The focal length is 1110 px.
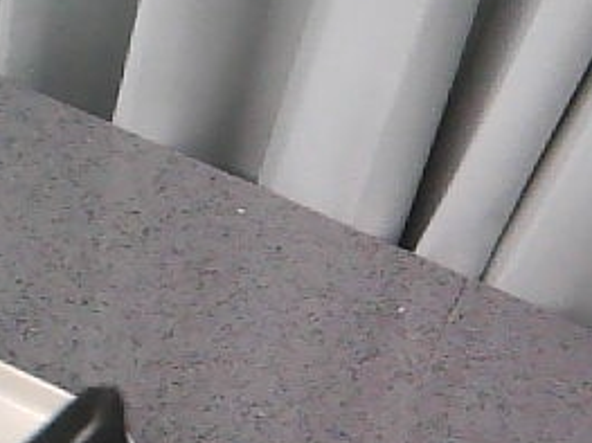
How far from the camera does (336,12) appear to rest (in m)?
0.591

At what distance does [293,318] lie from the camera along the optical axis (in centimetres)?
57.1

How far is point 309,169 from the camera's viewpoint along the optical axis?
2.129ft

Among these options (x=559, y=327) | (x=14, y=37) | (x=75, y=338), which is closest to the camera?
(x=75, y=338)

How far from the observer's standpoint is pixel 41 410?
0.482m

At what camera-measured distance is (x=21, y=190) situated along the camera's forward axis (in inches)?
23.71

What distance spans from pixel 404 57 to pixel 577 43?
0.090m

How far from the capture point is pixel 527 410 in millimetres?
555

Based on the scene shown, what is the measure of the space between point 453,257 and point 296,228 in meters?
0.091

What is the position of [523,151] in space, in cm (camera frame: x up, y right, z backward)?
(3.7, 12.1, -57.9)

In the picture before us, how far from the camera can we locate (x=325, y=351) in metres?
0.557

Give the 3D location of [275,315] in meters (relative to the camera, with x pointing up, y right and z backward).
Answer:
(-0.048, -0.010, -0.569)

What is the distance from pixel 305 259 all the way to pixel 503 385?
12.7 centimetres

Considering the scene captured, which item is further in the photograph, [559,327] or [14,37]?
[14,37]

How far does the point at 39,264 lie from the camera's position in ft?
1.839

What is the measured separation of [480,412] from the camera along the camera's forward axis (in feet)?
1.794

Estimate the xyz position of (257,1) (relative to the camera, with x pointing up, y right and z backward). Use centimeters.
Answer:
(12.5, -2.2, -62.6)

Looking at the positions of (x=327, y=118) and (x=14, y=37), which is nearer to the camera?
(x=327, y=118)

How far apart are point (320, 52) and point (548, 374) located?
0.213 meters

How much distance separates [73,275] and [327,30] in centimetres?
18.5

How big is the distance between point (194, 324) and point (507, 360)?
164mm

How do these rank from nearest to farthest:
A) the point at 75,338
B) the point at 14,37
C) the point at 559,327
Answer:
the point at 75,338 → the point at 559,327 → the point at 14,37
